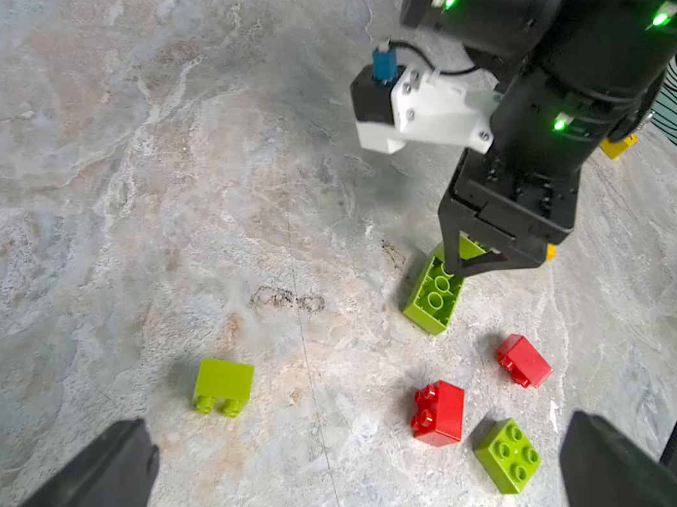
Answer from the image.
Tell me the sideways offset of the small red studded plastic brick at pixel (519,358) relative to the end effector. right by 126 mm
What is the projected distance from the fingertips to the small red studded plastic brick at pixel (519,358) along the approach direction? 180 mm
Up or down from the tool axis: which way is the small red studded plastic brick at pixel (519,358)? down
